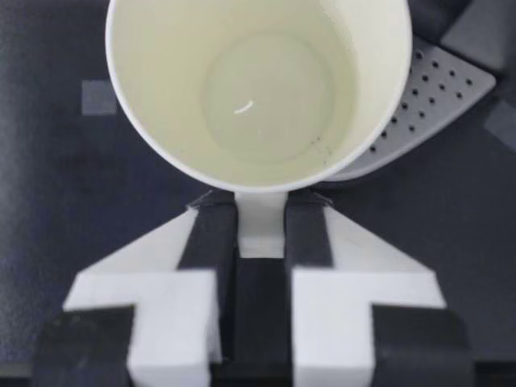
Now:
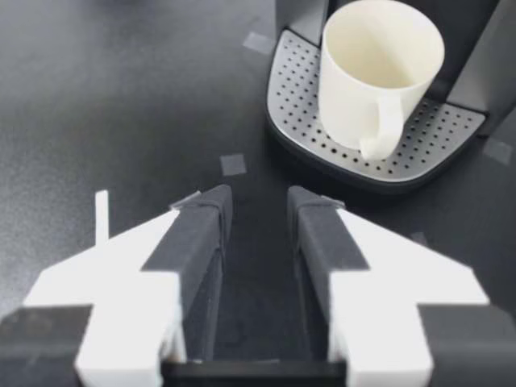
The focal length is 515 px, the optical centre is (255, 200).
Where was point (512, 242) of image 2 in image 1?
[480, 275]
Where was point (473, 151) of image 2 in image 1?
[469, 120]
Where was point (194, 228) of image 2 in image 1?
moved
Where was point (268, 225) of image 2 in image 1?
[132, 203]
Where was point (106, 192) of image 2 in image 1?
out of view
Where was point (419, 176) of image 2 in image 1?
[359, 173]
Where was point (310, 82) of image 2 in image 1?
out of view
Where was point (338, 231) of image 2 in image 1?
on the gripper
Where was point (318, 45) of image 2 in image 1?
out of view
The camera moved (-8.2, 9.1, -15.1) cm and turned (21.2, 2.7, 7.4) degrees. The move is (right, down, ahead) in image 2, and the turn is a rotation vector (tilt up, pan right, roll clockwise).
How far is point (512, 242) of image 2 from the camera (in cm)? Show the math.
Match in image 1: (480, 275)
Lens distortion: small
Corrected for the turn = (480, 275) rotated by (-21.2, -2.7, -7.4) degrees = (498, 453)
Shift in y = 453 - 242 = 211 px
Pixels from centre = 453 - 200 = 253 px
Depth = (focal length × move down - pixels from centre × move ahead) / shift = (515 × 9.1 - 253 × (-15.1)) / 211 = (4686.5 - (-3820.3)) / 211 = 8506.8 / 211 = 40.3 cm
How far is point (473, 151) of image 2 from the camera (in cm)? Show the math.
Match in image 1: (469, 120)
Lens distortion: small
Corrected for the turn = (469, 120) rotated by (-21.2, -2.7, -7.4) degrees = (442, 287)
Shift in y = 287 - 151 = 136 px
Pixels from centre = 287 - 200 = 87 px
Depth = (focal length × move down - pixels from centre × move ahead) / shift = (515 × 9.1 - 87 × (-15.1)) / 136 = (4686.5 - (-1313.7)) / 136 = 6000.2 / 136 = 44.1 cm
